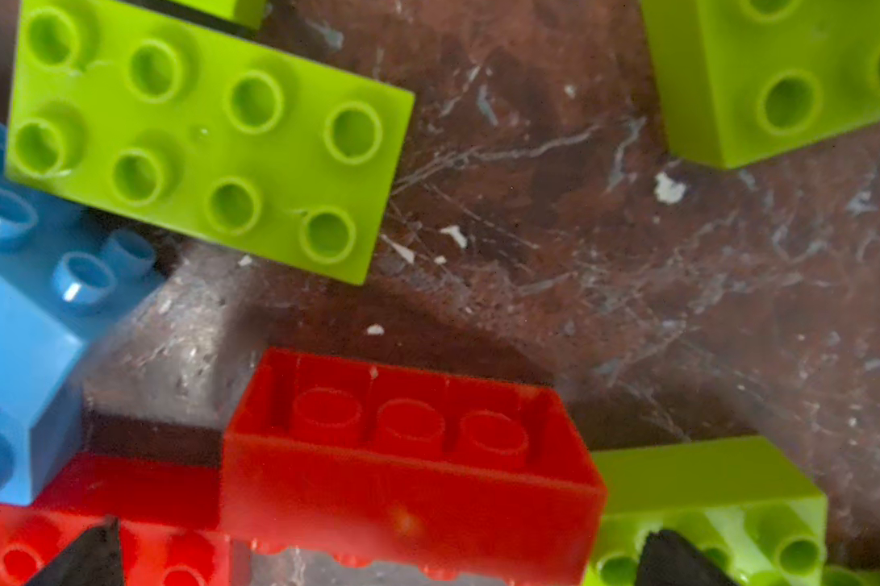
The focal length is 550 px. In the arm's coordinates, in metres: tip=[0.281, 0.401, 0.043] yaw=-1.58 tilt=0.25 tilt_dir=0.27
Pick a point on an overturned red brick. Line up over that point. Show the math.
Overturned red brick: at (405, 484)
Where the gripper would land: (366, 554)
Offset right in the picture: about 0.007 m
Offset up in the picture: about 0.013 m
Picture right, in the arm's axes = (cos(yaw), sin(yaw)) = (cos(-1.58), sin(-1.58)) = (-0.009, -1.000)
Picture up, in the arm's axes = (-sin(yaw), cos(yaw)) = (1.000, -0.009)
Move = offset right * picture right + offset up * picture up = 0.007 * (-0.009, -1.000) + 0.013 * (1.000, -0.009) = (0.013, -0.007) m
Goal = tip + move = (0.281, 0.401) + (0.013, -0.007) = (0.294, 0.394) m
Length of the move = sqrt(0.013^2 + (-0.007)^2) = 0.015 m
Lined up before moving (within 0.02 m)? 0.015 < 0.02, so yes
